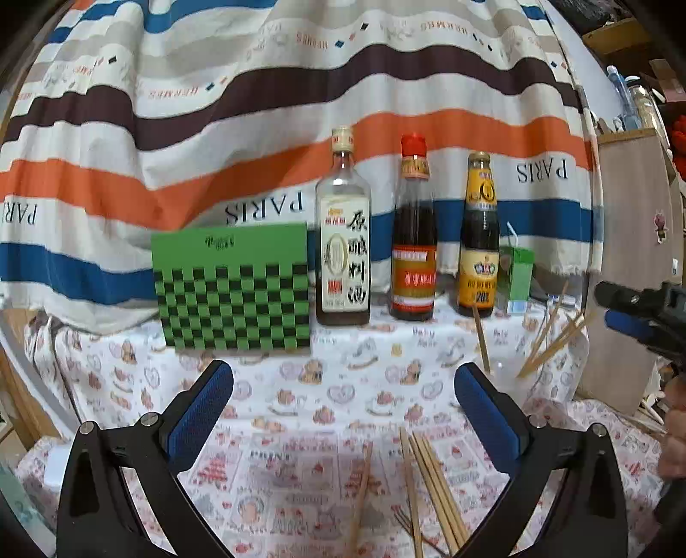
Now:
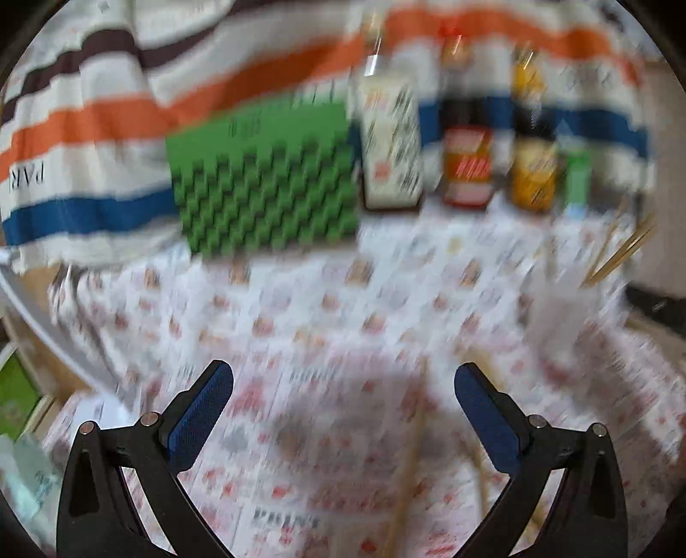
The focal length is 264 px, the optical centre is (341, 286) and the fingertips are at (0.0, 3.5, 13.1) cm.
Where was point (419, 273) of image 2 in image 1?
[366, 373]
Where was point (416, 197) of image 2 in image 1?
[364, 309]
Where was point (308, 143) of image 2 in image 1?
[272, 263]
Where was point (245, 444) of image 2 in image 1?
[210, 508]
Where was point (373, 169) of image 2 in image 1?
[328, 282]
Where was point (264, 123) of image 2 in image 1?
[236, 240]
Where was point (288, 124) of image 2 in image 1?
[256, 243]
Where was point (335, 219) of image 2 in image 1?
[292, 328]
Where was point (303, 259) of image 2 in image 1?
[263, 358]
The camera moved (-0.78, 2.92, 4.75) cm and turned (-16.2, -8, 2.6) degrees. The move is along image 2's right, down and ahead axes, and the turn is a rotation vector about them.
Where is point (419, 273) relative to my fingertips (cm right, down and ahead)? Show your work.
Same point in image 1: (366, 373)
Lens distortion: too large to triangulate
Depth ~ 28.3 cm
Right of the camera ~ 8.7 cm
Down from the camera ~ -1.4 cm
Offset = (right, down, depth) - fingertips = (8.7, -1.4, 28.3) - (0.0, 3.5, 13.1) = (8.7, -4.9, 15.2) cm
Between the fingers? no
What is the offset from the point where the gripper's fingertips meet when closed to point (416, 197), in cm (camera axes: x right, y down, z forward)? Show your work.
Same point in image 1: (364, 309)
Lens distortion: too large to triangulate
Depth ~ 27.3 cm
Right of the camera ~ 8.3 cm
Down from the camera ~ -9.9 cm
Offset = (right, down, depth) - fingertips = (8.3, -9.9, 27.3) - (0.0, 3.5, 13.1) = (8.3, -13.4, 14.2) cm
Between the fingers? no
